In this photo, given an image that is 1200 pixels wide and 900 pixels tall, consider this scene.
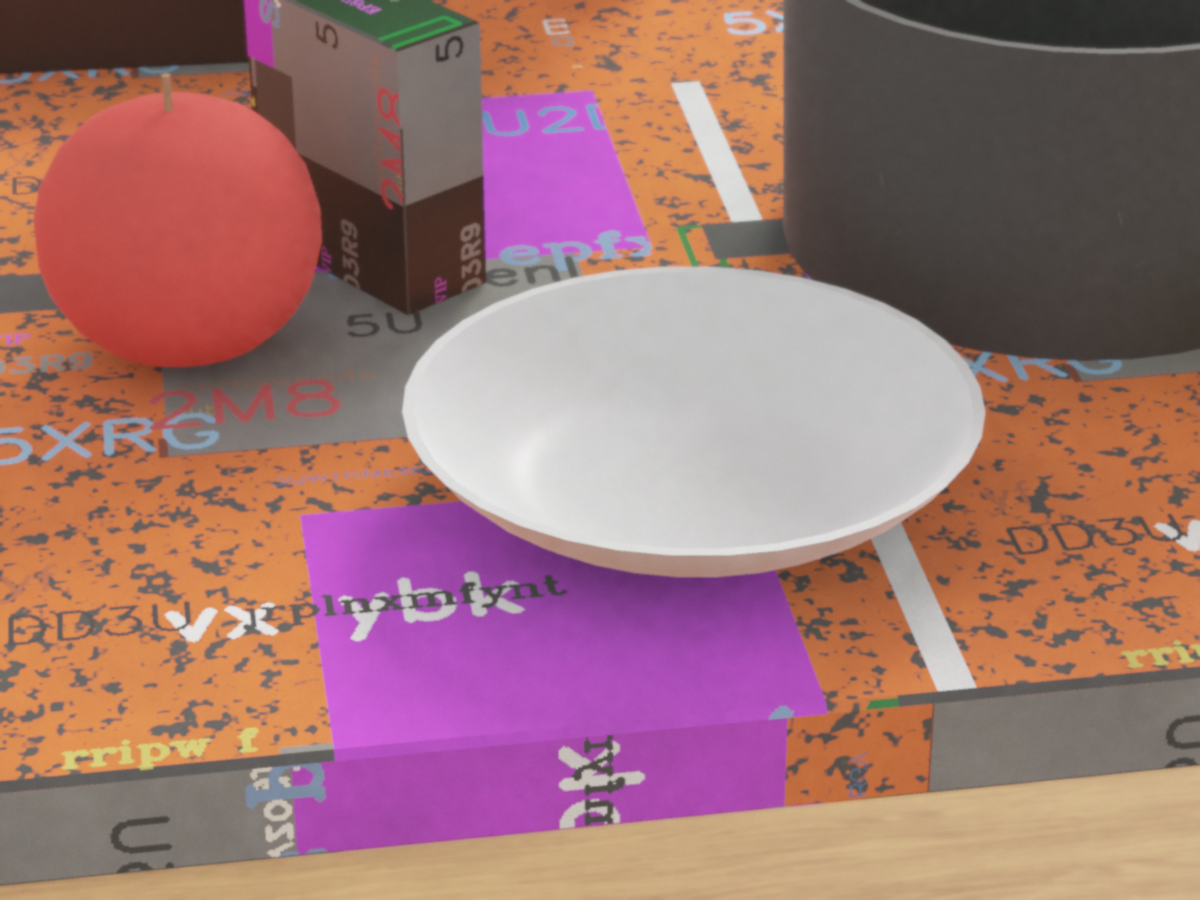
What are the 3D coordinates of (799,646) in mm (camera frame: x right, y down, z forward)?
(49, 48, 757)

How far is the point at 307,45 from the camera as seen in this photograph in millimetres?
893

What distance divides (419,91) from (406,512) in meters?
0.132

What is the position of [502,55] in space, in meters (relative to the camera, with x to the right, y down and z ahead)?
(-0.033, -0.135, 1.068)

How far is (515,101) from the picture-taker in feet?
3.394

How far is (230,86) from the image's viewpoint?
3.432 feet

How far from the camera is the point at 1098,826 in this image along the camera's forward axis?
1.929 meters

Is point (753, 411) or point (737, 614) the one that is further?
point (753, 411)

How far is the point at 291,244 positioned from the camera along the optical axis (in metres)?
0.851

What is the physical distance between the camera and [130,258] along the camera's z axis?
83.4 cm

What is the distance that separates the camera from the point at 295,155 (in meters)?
0.865

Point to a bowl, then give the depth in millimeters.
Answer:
[693, 418], 845 millimeters

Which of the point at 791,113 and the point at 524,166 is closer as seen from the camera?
the point at 791,113

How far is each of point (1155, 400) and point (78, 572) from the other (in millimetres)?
298

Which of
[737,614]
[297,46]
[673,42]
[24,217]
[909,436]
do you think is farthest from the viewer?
[673,42]

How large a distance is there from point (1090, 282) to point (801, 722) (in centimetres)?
19.3

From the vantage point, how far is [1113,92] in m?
0.836

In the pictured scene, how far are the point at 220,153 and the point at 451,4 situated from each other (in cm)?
28.2
